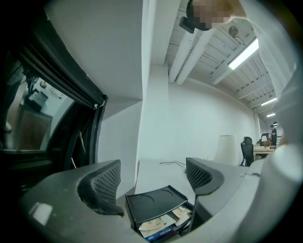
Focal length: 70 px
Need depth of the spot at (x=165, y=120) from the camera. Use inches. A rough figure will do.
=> Somewhere near 44 in.
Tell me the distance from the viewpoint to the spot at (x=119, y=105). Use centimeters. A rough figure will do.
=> Estimated at 48 cm.
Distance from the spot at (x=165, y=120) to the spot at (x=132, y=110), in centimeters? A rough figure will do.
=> They're about 73 cm apart.
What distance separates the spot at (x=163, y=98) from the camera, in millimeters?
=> It's roughly 1187 mm from the lens.
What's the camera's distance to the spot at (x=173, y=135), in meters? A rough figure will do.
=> 1.24 m or so.
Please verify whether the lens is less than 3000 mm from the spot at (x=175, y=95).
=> Yes.
